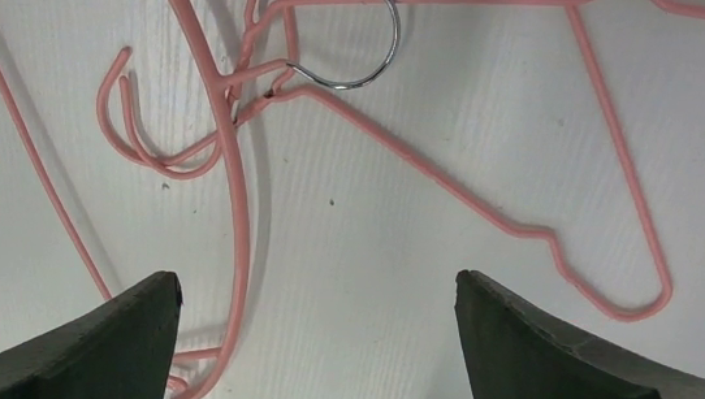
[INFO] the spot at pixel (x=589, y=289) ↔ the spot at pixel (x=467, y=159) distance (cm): 10
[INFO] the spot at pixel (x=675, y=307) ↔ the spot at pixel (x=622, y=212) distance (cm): 7
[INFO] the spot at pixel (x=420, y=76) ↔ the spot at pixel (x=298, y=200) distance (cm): 9
